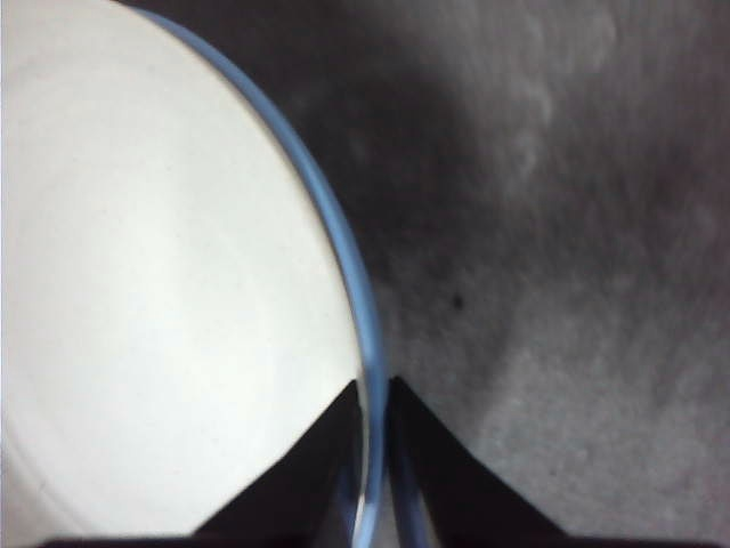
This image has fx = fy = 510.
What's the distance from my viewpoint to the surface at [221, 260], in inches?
It's 6 in away.
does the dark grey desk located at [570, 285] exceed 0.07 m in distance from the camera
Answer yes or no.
Yes.
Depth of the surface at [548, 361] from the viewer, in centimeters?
Its depth is about 15 cm.
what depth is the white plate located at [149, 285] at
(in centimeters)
The white plate located at [149, 285] sits about 16 cm away.
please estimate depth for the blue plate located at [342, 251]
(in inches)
It's roughly 5 in from the lens.
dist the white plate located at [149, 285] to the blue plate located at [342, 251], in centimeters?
8 cm
